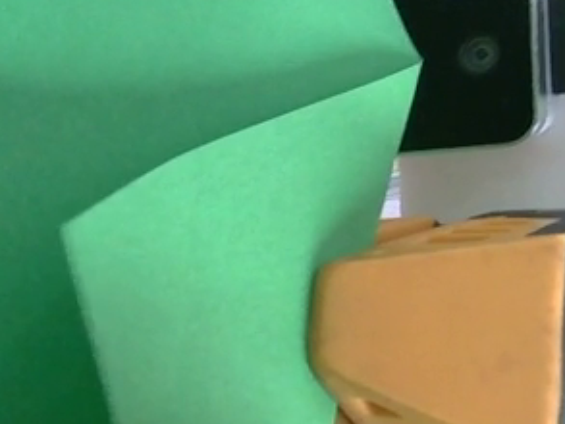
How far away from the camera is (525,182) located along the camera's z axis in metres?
0.18

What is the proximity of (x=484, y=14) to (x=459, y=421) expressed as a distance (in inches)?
4.21

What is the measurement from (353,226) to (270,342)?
0.084ft

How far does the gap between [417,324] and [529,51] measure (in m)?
0.09

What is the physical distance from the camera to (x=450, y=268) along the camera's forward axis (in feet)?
0.34

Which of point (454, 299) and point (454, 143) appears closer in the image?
point (454, 299)

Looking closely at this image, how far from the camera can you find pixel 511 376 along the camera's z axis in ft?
0.34

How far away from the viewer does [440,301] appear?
0.342 feet

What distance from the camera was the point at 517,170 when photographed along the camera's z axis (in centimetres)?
18.5

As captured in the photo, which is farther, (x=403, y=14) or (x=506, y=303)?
(x=403, y=14)

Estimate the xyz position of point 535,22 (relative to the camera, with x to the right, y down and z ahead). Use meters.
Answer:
(0.053, -0.040, 0.175)

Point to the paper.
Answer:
[54,122]

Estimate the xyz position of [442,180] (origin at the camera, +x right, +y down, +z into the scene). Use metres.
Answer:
(0.038, -0.007, 0.192)

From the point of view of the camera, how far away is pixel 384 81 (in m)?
0.12

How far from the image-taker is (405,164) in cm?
19.4

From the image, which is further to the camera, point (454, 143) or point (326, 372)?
point (454, 143)

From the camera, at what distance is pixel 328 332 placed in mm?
101

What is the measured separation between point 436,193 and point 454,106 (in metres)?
0.02
